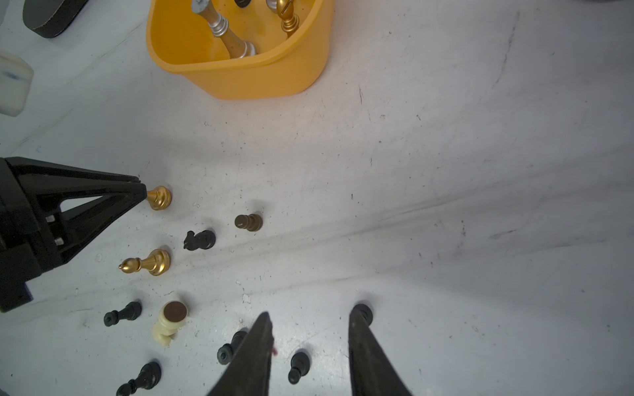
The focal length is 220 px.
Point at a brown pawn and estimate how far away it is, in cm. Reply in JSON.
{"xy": [249, 221], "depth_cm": 19.2}
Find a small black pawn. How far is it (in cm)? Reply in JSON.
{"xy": [130, 312], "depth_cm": 22.5}
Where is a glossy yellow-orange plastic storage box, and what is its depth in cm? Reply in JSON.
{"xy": [287, 65], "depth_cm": 17.1}
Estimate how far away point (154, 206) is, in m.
0.235
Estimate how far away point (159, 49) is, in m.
0.198
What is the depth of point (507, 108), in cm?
16.6
